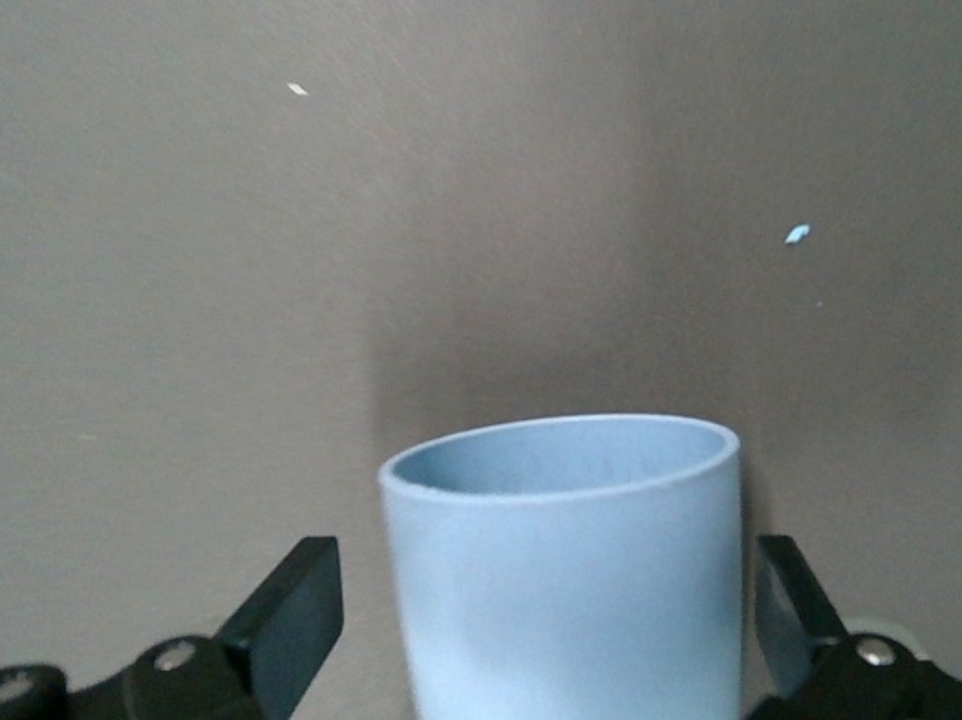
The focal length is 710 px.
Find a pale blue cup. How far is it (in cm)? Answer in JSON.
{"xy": [566, 554], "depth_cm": 13.8}
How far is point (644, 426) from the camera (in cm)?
19.8
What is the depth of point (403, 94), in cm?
21.0
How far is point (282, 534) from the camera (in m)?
0.200
